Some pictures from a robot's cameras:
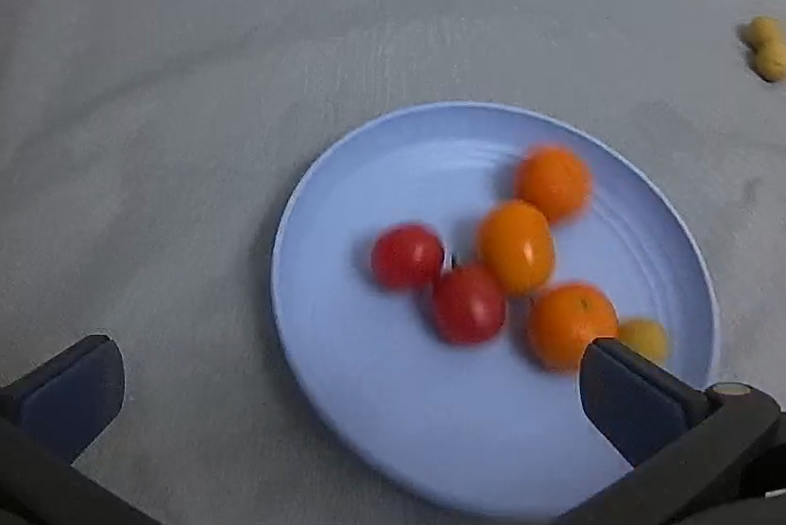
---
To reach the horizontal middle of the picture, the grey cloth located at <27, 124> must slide right.
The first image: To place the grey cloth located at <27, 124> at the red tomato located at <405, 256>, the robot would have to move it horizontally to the right in the image.
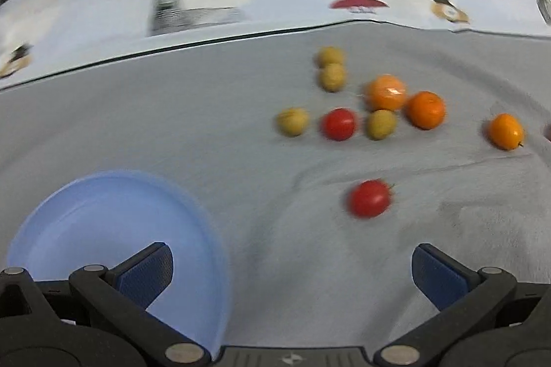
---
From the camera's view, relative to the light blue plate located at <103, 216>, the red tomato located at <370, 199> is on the right.
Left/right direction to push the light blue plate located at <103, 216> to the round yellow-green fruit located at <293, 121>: right.
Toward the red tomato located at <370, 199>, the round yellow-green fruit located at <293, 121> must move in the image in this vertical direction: down.
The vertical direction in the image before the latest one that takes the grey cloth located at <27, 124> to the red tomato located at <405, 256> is down.
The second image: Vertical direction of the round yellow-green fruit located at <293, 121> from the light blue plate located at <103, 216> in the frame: up
